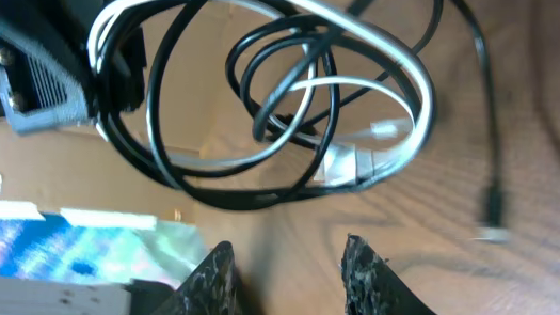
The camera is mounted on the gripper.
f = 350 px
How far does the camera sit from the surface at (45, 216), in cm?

92.0 cm.

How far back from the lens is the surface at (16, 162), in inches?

34.0 in.

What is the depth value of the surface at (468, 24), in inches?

8.5 in.

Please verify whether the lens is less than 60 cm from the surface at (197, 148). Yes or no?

No.

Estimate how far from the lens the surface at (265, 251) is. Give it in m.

0.477 m.

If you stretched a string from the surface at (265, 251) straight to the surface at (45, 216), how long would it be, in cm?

74.9 cm.

